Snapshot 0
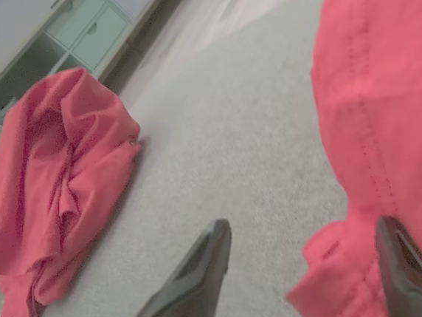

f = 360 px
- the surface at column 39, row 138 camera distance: 33 cm
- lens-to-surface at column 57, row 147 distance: 33 cm
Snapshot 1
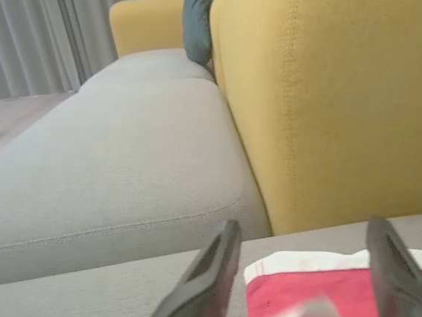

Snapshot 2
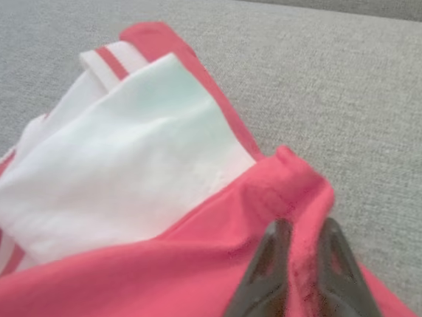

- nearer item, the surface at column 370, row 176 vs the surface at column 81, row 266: the surface at column 81, row 266
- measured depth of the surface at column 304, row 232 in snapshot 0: 14 cm
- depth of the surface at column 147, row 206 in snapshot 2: 11 cm
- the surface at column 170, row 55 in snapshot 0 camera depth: 210 cm
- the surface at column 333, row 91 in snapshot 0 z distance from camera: 10 cm
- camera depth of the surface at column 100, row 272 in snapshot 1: 40 cm
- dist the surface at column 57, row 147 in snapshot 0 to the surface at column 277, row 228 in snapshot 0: 24 cm
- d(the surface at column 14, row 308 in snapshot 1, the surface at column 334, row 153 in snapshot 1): 38 cm
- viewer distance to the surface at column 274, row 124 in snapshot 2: 14 cm
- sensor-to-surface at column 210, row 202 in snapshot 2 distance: 10 cm
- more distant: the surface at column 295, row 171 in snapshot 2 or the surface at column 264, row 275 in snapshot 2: the surface at column 295, row 171 in snapshot 2
